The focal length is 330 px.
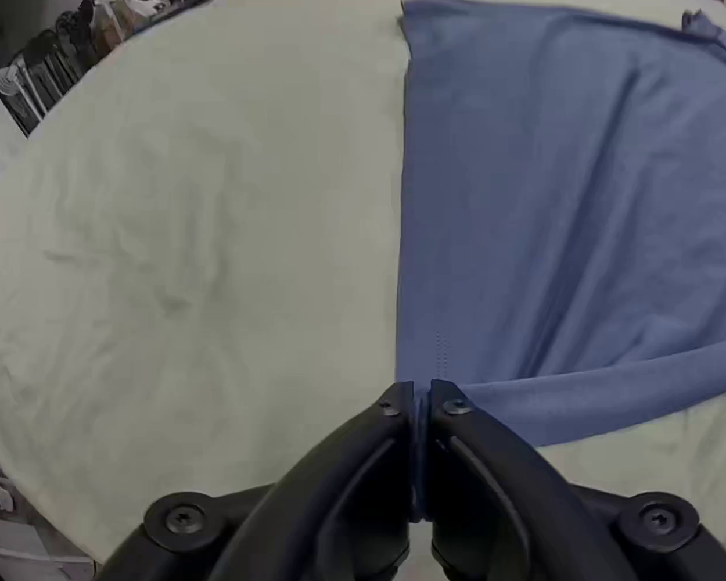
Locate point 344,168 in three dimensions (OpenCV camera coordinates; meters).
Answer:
(-0.013, -0.075, 0.196)

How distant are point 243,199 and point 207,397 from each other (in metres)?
0.12

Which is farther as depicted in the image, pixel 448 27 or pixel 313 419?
pixel 448 27

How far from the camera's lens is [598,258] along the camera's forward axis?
15.8 centimetres

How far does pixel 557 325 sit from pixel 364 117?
0.19 meters

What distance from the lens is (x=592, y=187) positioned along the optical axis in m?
0.16

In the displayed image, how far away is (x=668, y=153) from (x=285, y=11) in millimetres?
543

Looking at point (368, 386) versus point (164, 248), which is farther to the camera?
point (164, 248)

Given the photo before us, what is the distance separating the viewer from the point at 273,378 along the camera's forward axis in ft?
0.54

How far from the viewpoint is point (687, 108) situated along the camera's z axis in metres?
0.16

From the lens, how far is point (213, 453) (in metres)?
0.15

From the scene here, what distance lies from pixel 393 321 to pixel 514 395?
7.3 centimetres

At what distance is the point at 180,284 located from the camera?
18.9 cm

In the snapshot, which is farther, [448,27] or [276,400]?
[448,27]

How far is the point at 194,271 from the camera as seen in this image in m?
0.19

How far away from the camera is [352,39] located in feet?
0.92

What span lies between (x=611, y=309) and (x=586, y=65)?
227 millimetres

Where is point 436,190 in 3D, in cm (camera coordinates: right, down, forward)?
(4.2, -5.8, 18.4)

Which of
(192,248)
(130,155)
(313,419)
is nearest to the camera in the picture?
(313,419)

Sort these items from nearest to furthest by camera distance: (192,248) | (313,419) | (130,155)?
(313,419), (192,248), (130,155)

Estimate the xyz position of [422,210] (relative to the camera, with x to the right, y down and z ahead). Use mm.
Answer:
(33, -46, 181)

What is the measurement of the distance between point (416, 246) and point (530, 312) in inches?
2.82

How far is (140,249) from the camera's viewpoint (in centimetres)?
19.8
